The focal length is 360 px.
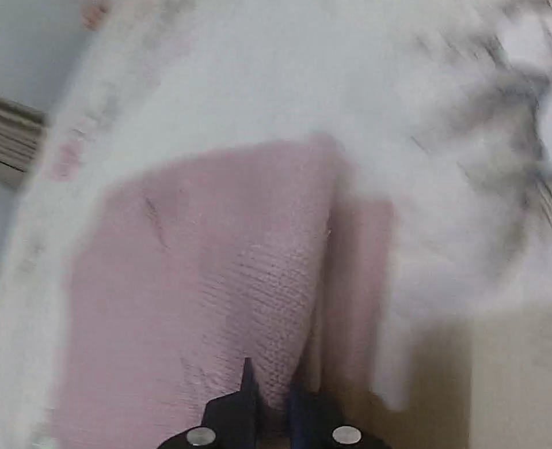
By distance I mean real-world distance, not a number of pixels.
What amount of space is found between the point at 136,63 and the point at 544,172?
0.642 m

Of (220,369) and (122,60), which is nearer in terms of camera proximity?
(220,369)

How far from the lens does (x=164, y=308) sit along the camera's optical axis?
0.534ft

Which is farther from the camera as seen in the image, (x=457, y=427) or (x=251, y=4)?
(x=251, y=4)

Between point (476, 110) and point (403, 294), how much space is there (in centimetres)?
9.8

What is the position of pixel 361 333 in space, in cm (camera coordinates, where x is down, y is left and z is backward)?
(4.4, -3.5, -13.7)

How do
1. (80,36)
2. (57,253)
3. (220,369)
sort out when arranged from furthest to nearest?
(80,36), (57,253), (220,369)

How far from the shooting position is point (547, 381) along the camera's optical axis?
0.289 feet

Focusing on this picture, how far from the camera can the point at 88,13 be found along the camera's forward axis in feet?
4.827

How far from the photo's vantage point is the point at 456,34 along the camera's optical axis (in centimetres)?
17.0

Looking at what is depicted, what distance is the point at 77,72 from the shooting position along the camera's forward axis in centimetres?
97.1

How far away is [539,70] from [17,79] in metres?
1.832

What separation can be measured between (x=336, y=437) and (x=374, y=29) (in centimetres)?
25.3

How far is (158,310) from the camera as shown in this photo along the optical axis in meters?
0.165

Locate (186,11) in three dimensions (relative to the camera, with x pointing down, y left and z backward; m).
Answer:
(-0.376, 0.151, -0.518)

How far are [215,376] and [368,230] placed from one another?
91mm

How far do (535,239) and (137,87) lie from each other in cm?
55.7

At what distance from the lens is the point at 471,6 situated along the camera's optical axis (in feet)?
0.547

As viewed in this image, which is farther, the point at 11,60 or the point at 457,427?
the point at 11,60

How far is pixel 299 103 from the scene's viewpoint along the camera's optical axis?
24.8 cm

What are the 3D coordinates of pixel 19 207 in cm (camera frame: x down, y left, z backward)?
(-7.4, 71.0, -79.4)

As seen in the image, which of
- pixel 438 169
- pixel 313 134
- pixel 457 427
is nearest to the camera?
pixel 457 427

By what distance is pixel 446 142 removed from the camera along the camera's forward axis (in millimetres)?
154
